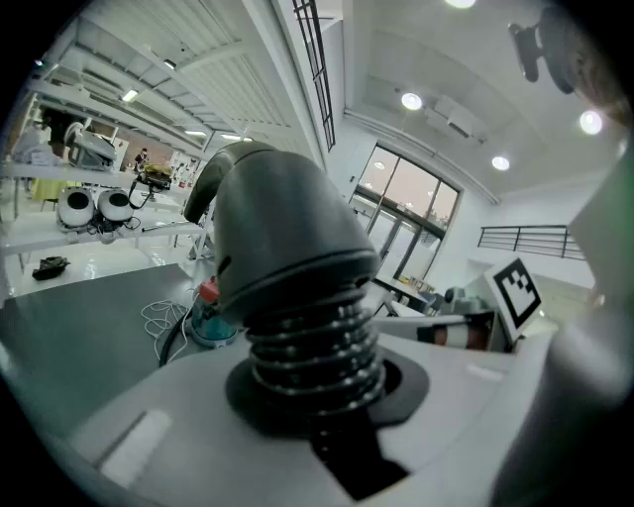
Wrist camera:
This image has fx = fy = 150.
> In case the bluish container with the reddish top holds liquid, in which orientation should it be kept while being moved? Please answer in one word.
Upright
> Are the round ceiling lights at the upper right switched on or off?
Switched on
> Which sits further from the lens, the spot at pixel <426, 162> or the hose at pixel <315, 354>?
spot at pixel <426, 162>
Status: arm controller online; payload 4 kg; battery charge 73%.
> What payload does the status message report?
4 kg
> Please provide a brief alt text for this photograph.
Fisheye view of robotic equipment in a bright hall
